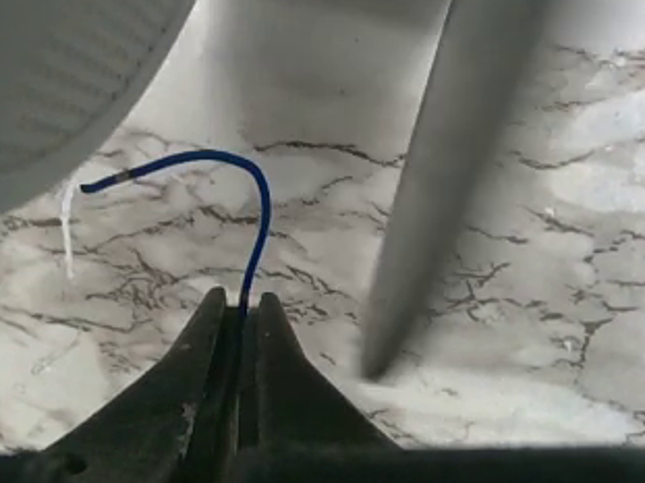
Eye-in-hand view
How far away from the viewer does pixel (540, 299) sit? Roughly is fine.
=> 22cm
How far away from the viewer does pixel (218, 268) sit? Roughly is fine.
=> 22cm
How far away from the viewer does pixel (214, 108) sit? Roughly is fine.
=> 21cm
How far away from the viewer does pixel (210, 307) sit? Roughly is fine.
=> 14cm
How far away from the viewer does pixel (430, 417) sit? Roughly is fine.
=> 22cm
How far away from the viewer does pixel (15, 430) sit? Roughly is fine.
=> 23cm
